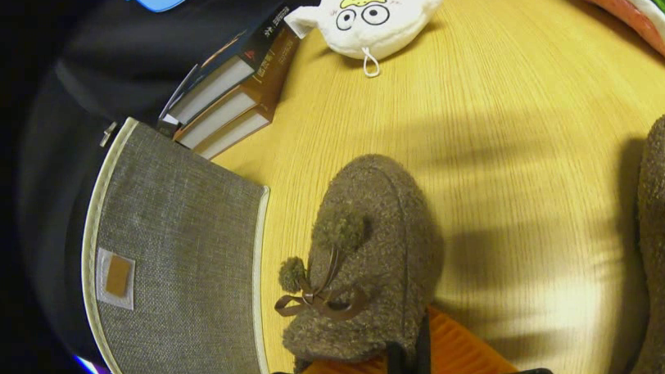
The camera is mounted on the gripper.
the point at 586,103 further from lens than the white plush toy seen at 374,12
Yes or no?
no
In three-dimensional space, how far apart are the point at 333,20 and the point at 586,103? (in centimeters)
~28.2 centimeters
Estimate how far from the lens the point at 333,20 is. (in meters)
~0.261 meters
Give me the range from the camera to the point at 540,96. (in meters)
~0.163 meters
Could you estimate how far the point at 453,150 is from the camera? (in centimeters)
~19.0 centimeters
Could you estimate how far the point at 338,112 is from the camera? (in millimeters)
~291 millimeters
